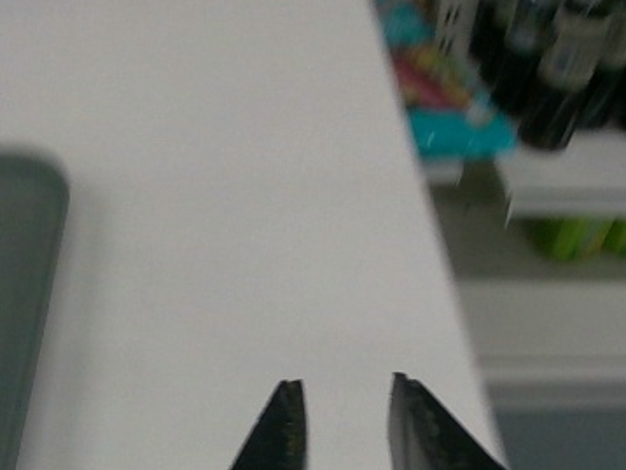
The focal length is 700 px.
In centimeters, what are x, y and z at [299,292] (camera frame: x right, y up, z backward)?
(-0.5, -2.2, -27.3)

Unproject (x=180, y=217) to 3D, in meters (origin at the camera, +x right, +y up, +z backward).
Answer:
(-0.057, 0.007, -0.297)

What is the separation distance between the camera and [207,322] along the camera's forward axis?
25.9 cm

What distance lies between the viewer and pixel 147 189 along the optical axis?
1.013ft

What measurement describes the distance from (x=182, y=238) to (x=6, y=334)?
0.079 meters

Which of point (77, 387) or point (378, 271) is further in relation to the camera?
point (378, 271)

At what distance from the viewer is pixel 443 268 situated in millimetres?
290

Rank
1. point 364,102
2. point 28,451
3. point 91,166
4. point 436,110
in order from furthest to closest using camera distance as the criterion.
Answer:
point 436,110
point 364,102
point 91,166
point 28,451

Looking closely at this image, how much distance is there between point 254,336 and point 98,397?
0.193 feet

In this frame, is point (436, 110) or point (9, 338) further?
point (436, 110)

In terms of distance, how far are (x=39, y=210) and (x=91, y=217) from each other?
0.070 ft

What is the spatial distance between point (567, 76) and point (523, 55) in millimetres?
66

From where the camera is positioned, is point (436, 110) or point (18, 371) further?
point (436, 110)

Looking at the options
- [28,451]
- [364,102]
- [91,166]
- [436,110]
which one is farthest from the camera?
[436,110]

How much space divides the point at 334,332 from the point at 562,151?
0.678 meters

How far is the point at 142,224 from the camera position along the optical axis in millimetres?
293

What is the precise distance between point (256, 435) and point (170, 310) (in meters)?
0.184

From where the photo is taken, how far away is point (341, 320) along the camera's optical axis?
0.266 meters

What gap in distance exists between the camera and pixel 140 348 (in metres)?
0.248

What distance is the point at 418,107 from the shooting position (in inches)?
29.50

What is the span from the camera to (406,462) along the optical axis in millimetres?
90

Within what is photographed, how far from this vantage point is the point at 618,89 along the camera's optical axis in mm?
883

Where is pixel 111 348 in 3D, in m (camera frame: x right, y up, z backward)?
(-0.072, -0.041, -0.247)
